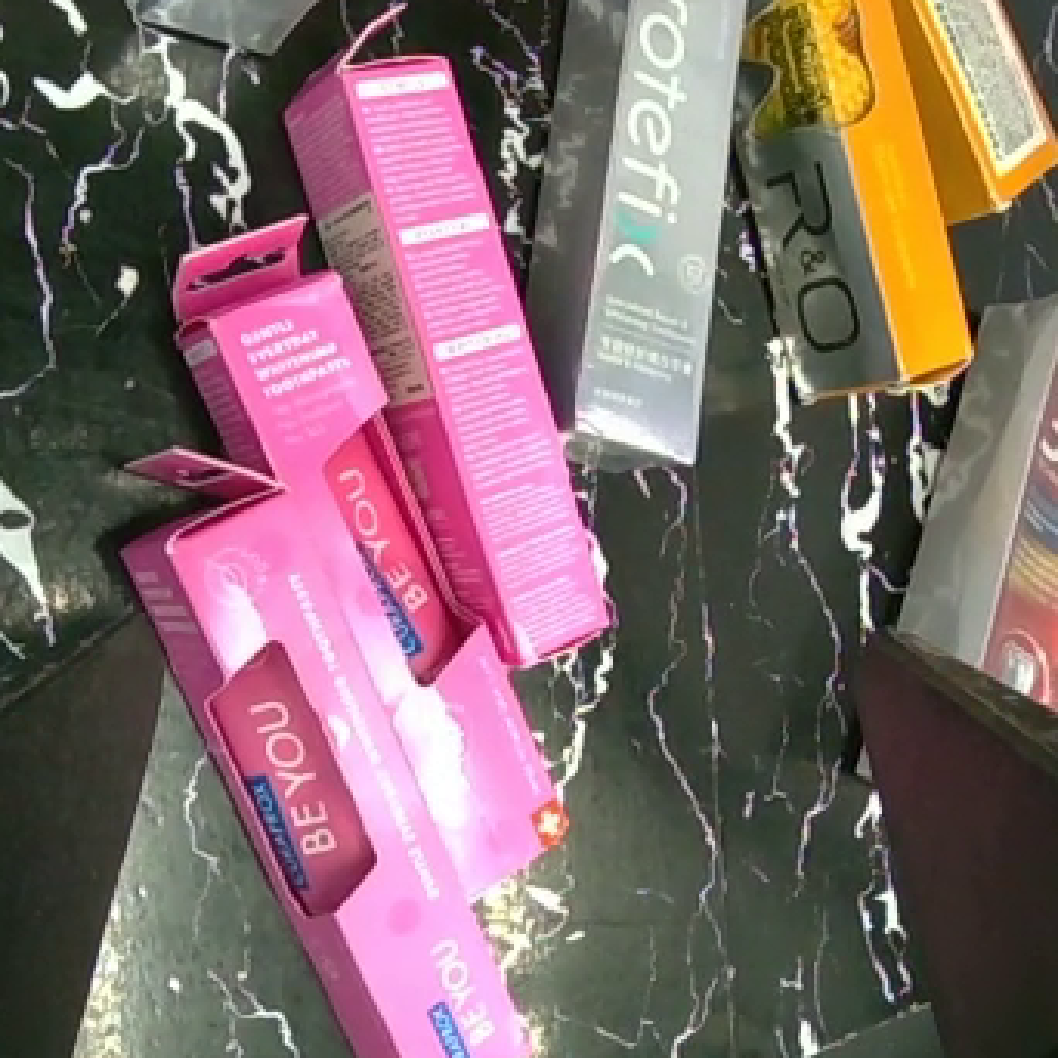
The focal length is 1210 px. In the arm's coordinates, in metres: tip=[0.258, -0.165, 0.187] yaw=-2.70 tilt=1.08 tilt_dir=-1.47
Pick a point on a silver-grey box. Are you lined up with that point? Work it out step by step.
Silver-grey box: pixel (632, 196)
Spot straight below the gripper: (131, 644)
Error right in the picture: about 0.123 m
Error up in the picture: about 0.129 m
Picture right, in the arm's axes = (cos(yaw), sin(yaw)) = (cos(-2.70), sin(-2.70)) = (-0.904, -0.427)
Picture up, in the arm's axes = (-sin(yaw), cos(yaw)) = (0.427, -0.904)
Move = error right * picture right + error up * picture up = 0.123 * (-0.904, -0.427) + 0.129 * (0.427, -0.904) = (-0.056, -0.169) m
Target = tip + move = (0.258, -0.165) + (-0.056, -0.169) = (0.202, -0.334) m
Distance to move = sqrt((-0.056)^2 + (-0.169)^2) = 0.178 m
Lined up (within 0.02 m)? 0.178 >= 0.02, so no
